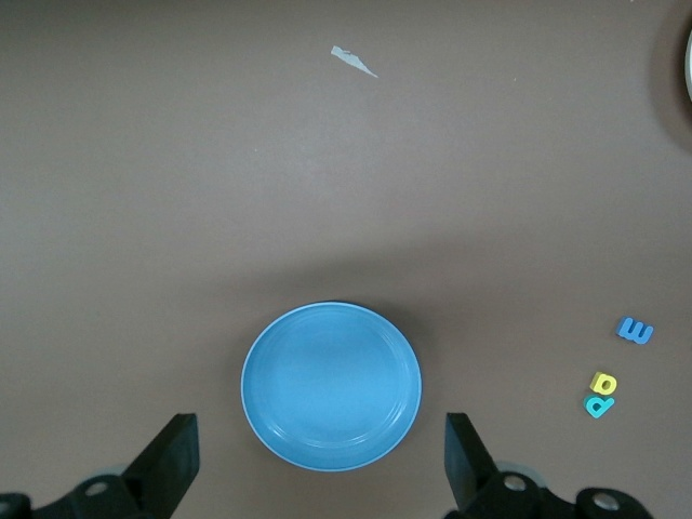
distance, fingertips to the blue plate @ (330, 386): 0.32 meters
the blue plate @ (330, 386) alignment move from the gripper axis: left: 0.01 meters and down: 0.10 meters
